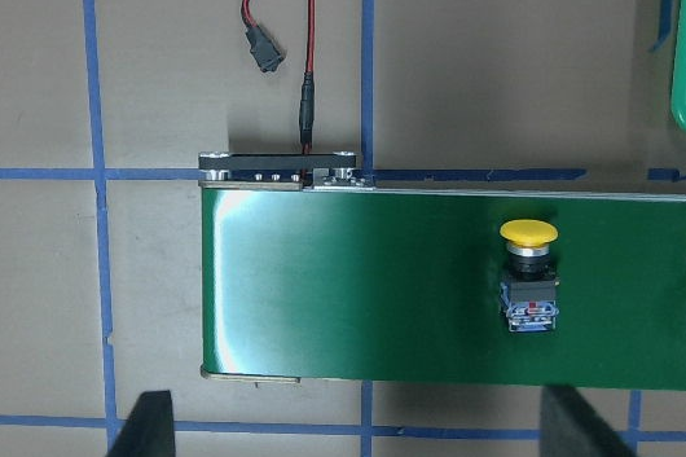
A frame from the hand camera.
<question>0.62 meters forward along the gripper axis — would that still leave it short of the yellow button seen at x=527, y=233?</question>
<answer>No</answer>
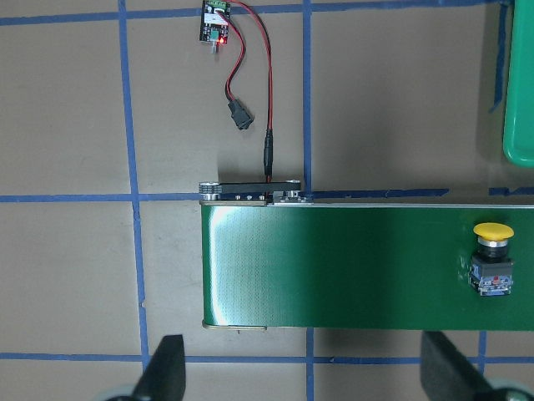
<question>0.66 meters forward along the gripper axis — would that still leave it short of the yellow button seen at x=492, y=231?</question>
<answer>No</answer>
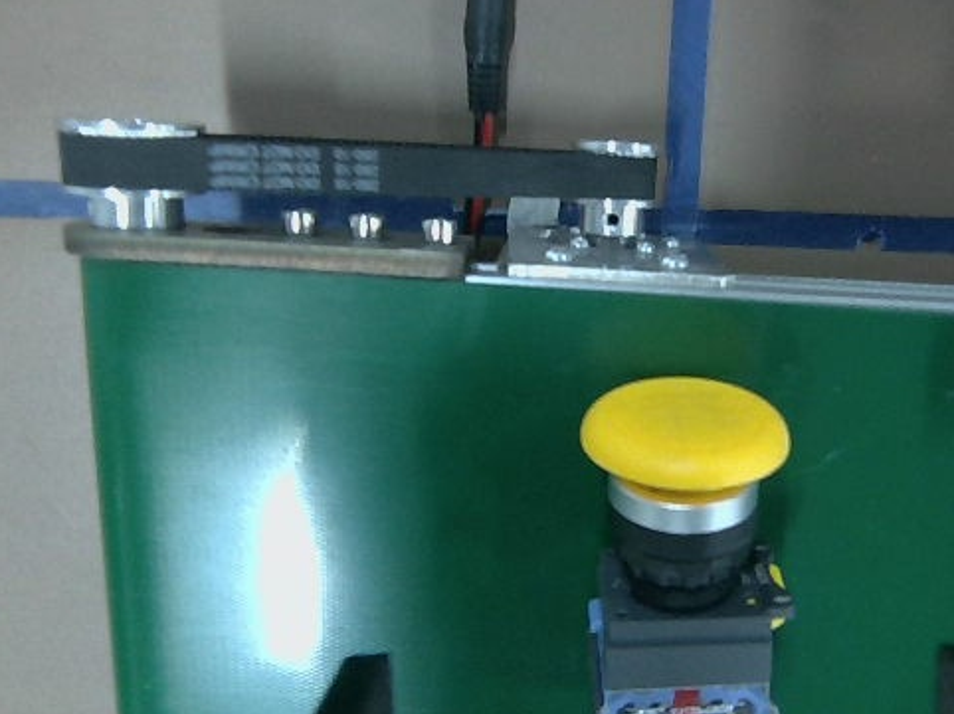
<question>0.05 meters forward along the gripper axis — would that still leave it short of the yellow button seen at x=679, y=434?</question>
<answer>No</answer>
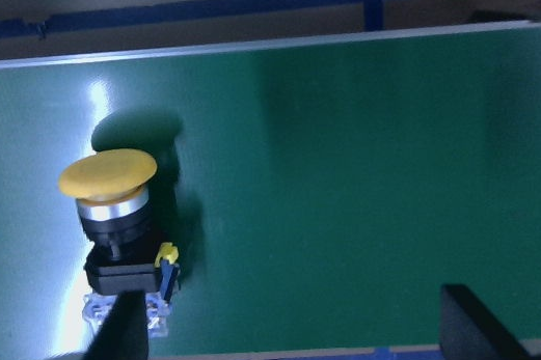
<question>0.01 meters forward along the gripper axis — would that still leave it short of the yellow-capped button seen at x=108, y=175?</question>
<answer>Yes</answer>
